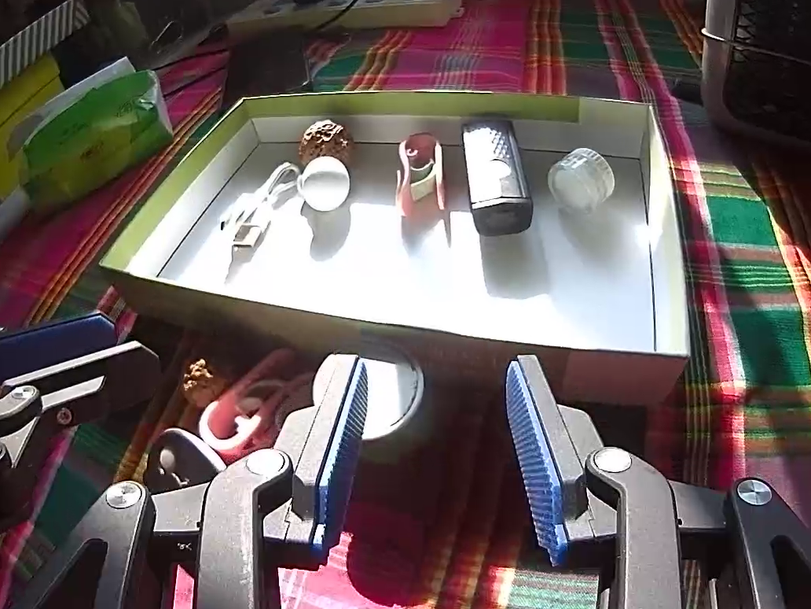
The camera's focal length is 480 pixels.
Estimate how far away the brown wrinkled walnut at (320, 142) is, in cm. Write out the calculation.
True span ≈ 2.9 cm
Edges: (299, 143), (352, 142)
Apparent span = √((352 − 299)² + (143 − 142)²) = 53 px
Distance = focal length × true span / apparent span = 480 × 2.9 / 53 = 26.3 cm
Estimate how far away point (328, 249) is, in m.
0.225
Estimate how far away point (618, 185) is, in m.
0.231
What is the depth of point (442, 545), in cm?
13.1
